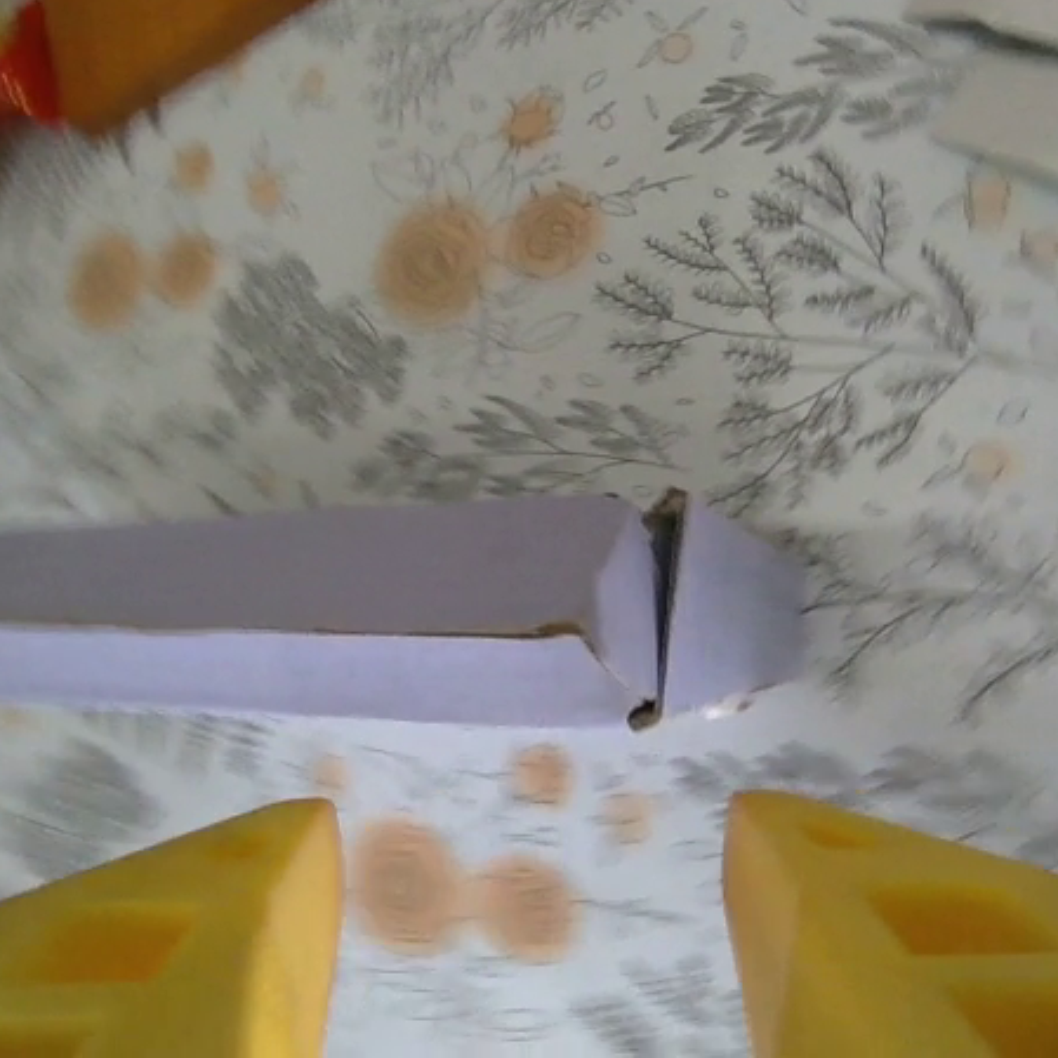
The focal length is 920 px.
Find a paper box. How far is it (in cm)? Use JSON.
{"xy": [545, 609], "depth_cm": 10.8}
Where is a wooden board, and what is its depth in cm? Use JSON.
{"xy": [147, 3], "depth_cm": 34.0}
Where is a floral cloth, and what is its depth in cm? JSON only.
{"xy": [540, 220], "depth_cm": 28.3}
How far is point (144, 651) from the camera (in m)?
0.134
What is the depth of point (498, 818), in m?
0.268
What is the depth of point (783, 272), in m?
0.251
